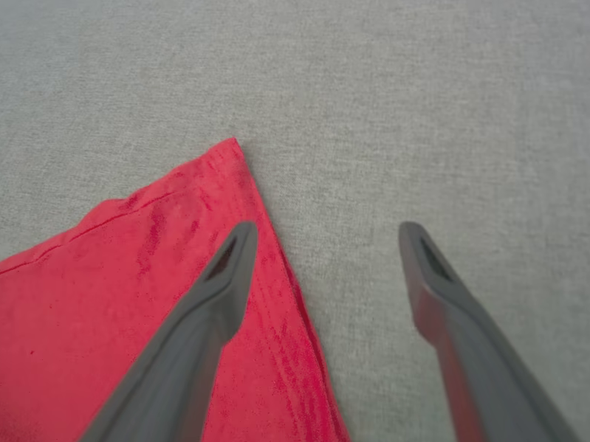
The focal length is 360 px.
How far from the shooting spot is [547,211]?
151mm

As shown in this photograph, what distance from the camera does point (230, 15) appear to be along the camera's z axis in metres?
0.260

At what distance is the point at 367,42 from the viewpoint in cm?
21.5

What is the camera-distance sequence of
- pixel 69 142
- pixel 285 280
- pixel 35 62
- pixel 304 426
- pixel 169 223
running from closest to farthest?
pixel 304 426
pixel 285 280
pixel 169 223
pixel 69 142
pixel 35 62

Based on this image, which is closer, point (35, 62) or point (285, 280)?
point (285, 280)

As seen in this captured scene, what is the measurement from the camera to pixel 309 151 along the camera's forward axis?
19.0 cm

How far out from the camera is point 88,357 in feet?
0.583

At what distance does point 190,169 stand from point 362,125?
9.6 cm

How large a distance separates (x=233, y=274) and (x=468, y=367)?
0.054 meters

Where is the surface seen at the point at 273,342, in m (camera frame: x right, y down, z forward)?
(-0.009, 0.052, 0.157)

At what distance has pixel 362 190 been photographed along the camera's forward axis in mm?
175

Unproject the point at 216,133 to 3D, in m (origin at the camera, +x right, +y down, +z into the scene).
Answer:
(-0.045, -0.051, 0.211)

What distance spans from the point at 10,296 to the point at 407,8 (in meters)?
0.289

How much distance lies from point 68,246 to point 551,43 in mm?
289

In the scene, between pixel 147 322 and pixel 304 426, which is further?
pixel 147 322

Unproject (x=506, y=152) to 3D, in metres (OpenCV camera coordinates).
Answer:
(0.102, -0.033, 0.165)

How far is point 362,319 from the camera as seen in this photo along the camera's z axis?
0.154 metres

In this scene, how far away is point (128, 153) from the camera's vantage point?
22.1 centimetres

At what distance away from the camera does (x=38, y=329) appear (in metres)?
0.190

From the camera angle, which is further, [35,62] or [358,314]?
[35,62]

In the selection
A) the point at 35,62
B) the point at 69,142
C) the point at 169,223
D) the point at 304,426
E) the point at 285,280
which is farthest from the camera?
the point at 35,62

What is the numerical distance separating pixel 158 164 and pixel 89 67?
0.403 ft

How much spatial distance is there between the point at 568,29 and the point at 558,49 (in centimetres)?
1.9
